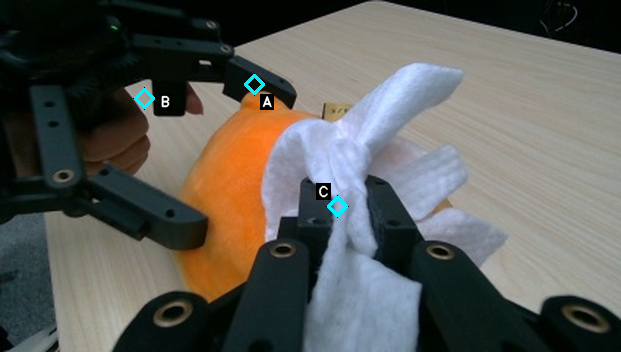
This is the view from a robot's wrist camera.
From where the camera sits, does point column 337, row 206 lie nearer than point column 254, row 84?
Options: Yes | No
Yes
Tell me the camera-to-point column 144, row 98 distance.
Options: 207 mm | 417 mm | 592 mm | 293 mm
417 mm
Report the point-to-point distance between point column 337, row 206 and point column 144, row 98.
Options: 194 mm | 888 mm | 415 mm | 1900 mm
415 mm
